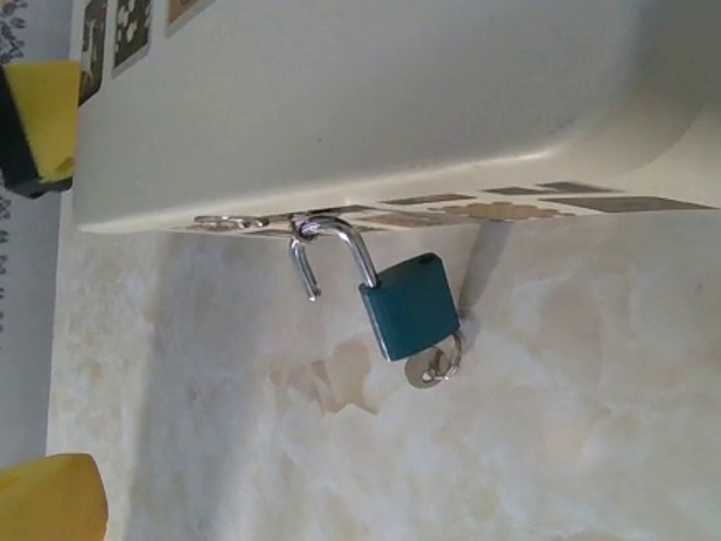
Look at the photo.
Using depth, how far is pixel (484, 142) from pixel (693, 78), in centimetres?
The distance is about 2.4 centimetres.
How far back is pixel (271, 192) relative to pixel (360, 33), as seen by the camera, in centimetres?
2.4 centimetres more distance.
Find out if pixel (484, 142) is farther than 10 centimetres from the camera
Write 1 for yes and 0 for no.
0
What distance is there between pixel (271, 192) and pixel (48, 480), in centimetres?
Just about 6.0 centimetres.
